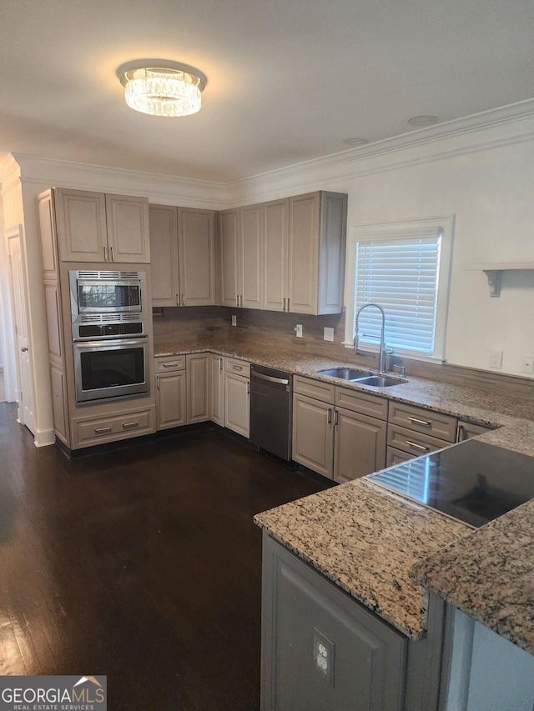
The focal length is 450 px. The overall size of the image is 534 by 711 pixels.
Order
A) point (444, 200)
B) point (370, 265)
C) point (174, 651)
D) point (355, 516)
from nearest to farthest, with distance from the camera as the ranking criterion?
point (355, 516), point (174, 651), point (444, 200), point (370, 265)

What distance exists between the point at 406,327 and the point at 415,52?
1.94 m

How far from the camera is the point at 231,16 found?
184cm

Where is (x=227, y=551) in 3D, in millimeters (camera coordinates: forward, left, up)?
(2795, 247, -1220)

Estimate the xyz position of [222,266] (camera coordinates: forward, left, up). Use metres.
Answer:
(5.14, 0.51, 1.02)

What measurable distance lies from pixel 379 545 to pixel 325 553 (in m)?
0.17

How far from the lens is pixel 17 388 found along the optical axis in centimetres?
592

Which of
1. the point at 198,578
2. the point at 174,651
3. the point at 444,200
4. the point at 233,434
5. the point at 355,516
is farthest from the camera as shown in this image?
the point at 233,434

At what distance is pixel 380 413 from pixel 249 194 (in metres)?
3.13

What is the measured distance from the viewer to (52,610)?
2.29 metres

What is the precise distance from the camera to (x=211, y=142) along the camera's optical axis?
359 cm

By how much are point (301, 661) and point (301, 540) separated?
1.23ft

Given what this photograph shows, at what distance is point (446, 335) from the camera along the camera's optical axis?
3.29m

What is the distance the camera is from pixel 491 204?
9.73 feet

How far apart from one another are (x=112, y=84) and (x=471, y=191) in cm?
236

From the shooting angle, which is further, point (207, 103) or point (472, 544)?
point (207, 103)

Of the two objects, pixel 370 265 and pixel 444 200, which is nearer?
pixel 444 200

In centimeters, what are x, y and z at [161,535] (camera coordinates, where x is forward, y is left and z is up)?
(296, 70, -119)

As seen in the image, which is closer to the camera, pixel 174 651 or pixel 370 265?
pixel 174 651

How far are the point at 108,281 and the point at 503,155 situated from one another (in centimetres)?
323

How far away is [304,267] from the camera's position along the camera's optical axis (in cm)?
400

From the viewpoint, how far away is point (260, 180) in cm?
482

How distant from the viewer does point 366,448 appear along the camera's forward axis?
321cm
